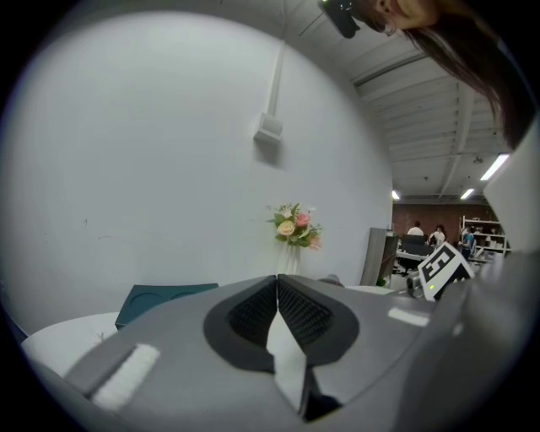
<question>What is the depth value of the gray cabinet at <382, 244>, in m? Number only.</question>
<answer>0.729</answer>
